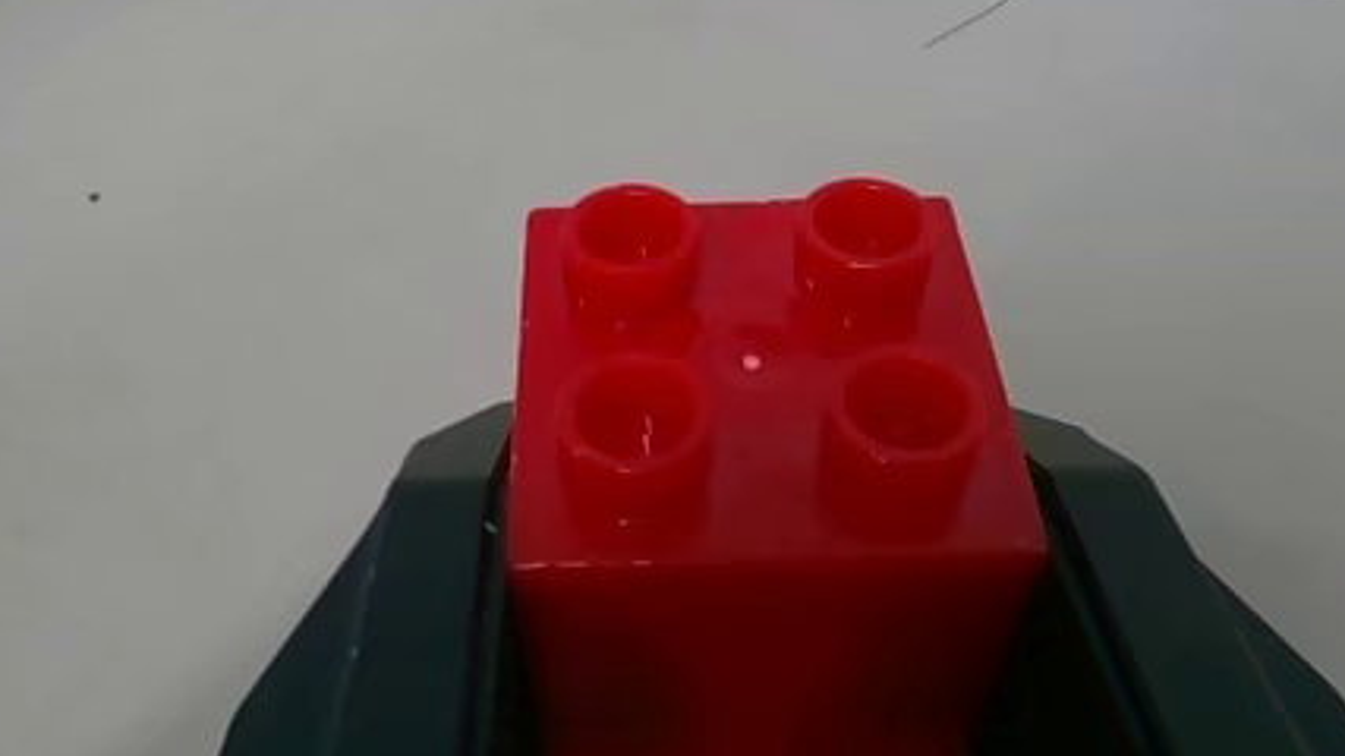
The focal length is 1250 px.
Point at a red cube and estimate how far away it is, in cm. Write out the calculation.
Location: (773, 527)
Edges: (507, 509), (1030, 496)
Size in pixels = √((1030 − 507)² + (509 − 496)²) = 523 px
True size ≈ 3.0 cm
Distance = focal length × true size ÷ size in pixels = 1250 × 3.0 ÷ 523 = 7.2 cm
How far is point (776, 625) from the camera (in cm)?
7.2
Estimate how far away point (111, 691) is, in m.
0.107
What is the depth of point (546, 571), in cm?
6.9
